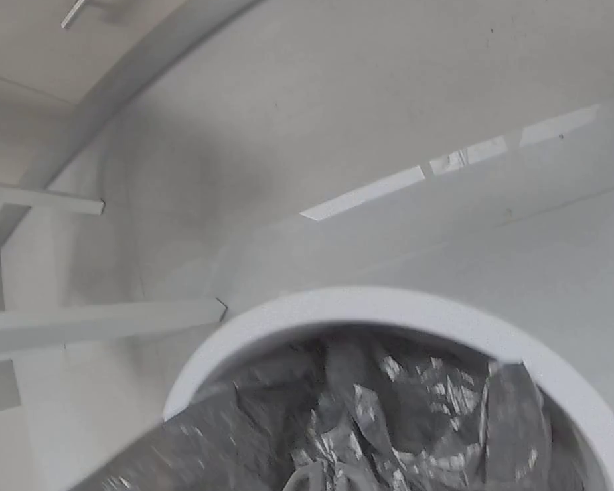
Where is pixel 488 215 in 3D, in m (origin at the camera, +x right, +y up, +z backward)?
(0.181, 0.033, -0.317)

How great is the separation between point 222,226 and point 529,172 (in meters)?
0.378

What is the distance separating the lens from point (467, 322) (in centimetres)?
10.1

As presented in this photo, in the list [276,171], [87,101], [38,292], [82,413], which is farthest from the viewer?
[38,292]

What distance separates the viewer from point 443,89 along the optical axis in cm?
34.9

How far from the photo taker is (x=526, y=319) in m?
0.290

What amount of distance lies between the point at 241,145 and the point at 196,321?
24.2 centimetres

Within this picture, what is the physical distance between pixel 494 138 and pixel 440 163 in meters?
0.063

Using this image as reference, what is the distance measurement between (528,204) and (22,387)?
50.88 inches

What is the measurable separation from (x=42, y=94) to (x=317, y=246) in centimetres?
50.8

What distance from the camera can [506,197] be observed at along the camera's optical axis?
0.311m

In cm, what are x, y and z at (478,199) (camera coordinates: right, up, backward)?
(17.2, 5.0, -32.3)

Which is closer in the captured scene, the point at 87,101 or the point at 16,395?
the point at 87,101

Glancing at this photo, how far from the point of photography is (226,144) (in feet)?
1.573

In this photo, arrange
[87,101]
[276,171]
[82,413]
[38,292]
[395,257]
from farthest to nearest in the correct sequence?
[38,292] > [82,413] > [87,101] > [276,171] > [395,257]

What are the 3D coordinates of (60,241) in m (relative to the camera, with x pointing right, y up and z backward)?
(-0.563, 0.021, -0.692)

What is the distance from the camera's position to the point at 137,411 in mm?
533

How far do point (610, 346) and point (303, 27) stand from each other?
533 mm

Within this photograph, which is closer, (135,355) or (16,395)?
(135,355)

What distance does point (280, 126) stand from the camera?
1.445ft

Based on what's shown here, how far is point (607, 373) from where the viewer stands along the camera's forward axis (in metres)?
0.244

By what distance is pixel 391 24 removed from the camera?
385mm

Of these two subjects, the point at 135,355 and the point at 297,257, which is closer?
the point at 297,257
